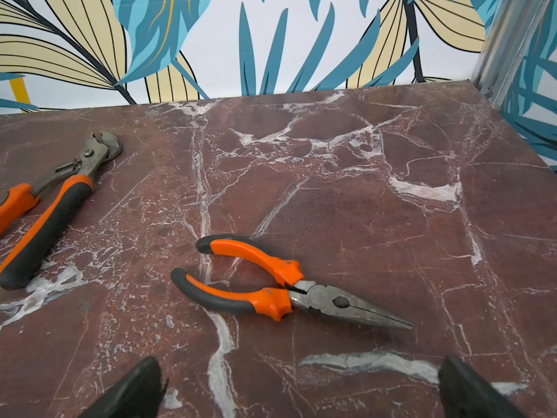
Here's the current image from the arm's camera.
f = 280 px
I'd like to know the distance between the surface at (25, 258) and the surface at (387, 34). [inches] approximately 17.9 inches
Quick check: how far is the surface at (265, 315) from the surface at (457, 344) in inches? approximately 5.0 inches
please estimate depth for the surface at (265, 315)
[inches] approximately 7.8 inches
